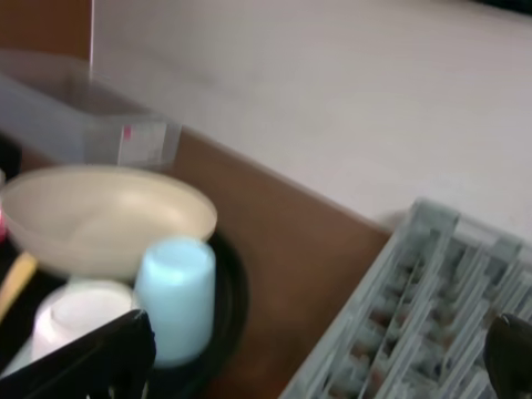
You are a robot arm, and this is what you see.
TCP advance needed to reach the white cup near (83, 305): 0.104 meters
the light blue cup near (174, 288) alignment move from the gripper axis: 0.114 meters to the left / 0.107 meters down
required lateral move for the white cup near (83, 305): left
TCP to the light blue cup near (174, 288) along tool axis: 0.150 meters
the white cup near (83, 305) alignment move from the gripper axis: 0.150 meters to the left / 0.084 meters down
